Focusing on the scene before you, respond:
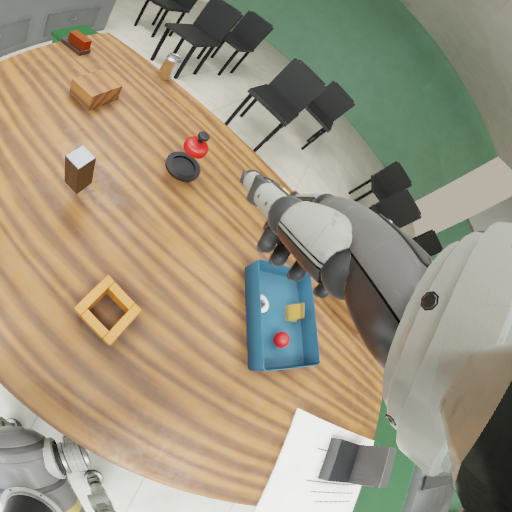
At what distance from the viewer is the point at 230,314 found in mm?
634

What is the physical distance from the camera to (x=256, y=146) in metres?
2.250

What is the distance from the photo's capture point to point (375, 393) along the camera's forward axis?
0.921m

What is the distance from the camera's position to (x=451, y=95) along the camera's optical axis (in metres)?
4.044

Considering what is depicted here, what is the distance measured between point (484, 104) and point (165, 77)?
22.959ft

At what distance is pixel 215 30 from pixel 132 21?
1.527 metres

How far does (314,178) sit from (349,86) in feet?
15.296

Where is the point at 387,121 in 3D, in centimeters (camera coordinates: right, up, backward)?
(366.3, 374.6, -545.5)

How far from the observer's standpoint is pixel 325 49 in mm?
4701

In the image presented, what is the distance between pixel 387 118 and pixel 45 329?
7.594 m

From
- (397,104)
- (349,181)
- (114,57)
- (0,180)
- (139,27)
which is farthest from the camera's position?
(397,104)

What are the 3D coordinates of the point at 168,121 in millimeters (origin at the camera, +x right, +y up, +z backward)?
(-309, 475, -741)

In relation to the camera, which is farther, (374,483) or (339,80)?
(339,80)

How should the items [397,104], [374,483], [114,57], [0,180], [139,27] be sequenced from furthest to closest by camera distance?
[397,104] → [139,27] → [114,57] → [374,483] → [0,180]

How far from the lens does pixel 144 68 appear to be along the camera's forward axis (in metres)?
0.761

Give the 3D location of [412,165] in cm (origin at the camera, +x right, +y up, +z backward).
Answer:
(467.5, 270.3, -596.8)

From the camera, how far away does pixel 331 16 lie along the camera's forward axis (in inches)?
155.07

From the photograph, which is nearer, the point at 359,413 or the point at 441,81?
the point at 359,413

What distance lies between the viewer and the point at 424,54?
366.6 centimetres

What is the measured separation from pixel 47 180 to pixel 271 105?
2.002m

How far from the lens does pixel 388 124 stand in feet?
18.045

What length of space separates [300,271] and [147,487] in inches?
56.19

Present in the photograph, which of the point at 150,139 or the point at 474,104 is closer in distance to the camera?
the point at 150,139
